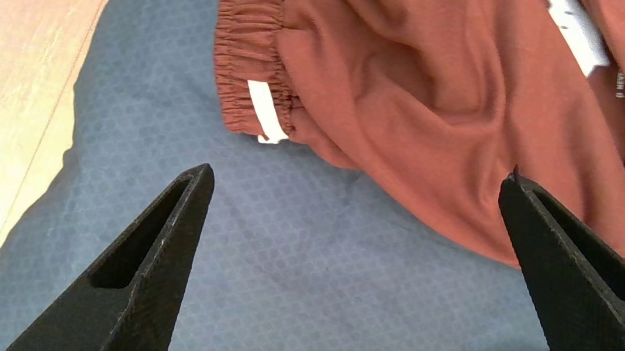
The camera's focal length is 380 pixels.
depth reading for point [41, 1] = 0.831 m
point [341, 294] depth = 0.245 m
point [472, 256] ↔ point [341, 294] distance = 0.098 m
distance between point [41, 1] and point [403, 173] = 0.948 m
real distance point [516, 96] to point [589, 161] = 0.066 m
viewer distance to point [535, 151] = 0.228 m
